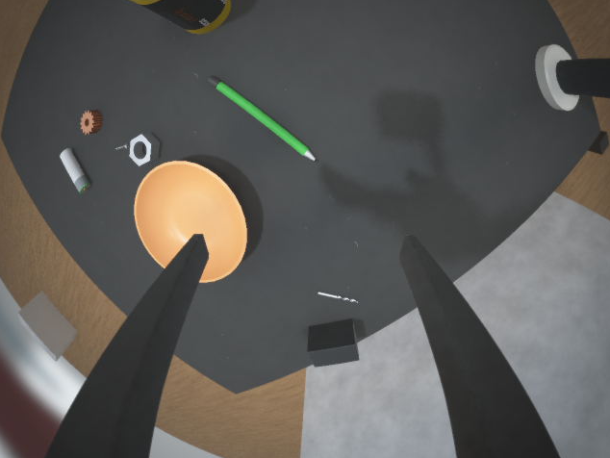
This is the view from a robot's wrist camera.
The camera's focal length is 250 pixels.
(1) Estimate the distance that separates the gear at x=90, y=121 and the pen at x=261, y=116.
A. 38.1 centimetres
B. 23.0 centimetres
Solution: B.
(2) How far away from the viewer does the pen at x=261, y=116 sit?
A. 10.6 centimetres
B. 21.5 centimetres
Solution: B.
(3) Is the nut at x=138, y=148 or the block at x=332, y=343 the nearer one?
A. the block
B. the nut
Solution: B.
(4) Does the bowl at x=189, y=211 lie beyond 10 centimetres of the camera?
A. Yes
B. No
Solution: A.
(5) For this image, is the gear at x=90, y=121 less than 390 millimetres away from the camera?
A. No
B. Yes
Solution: B.
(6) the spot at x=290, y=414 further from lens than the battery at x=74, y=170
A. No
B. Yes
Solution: B.
